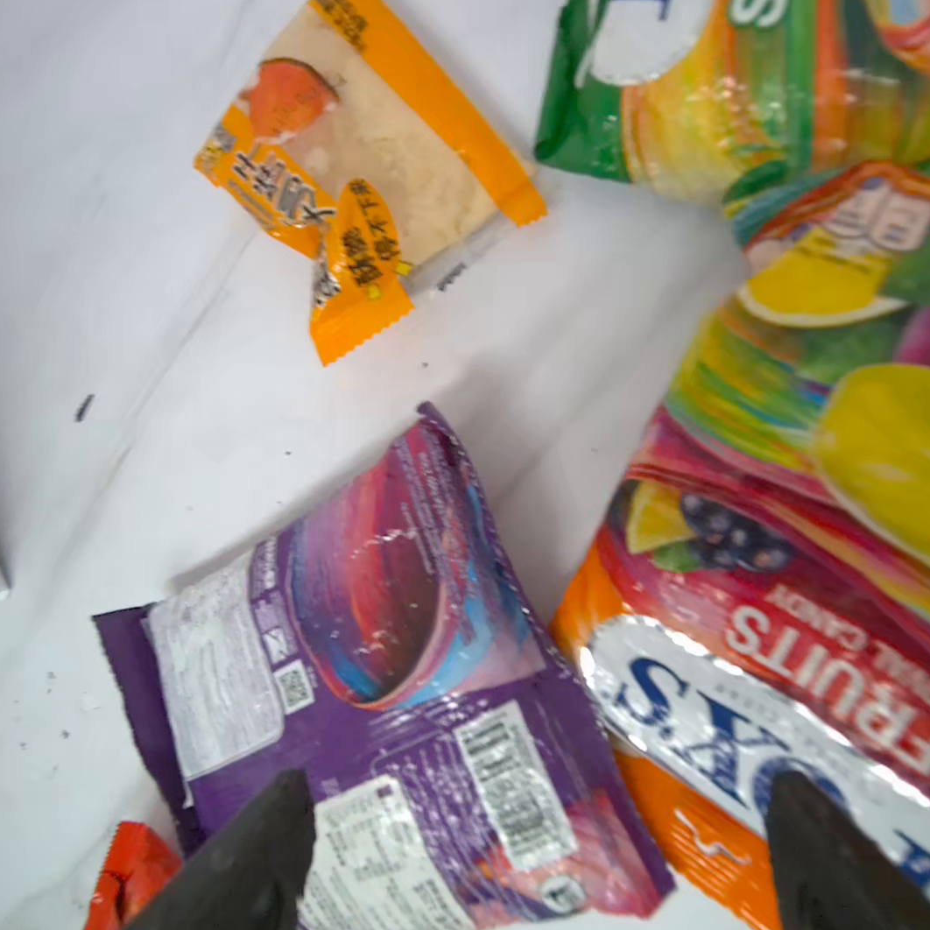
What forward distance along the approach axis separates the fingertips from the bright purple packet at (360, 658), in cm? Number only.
6.1
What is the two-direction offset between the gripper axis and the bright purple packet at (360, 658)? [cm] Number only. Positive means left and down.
4.6, 2.9
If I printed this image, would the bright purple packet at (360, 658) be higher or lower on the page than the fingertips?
higher
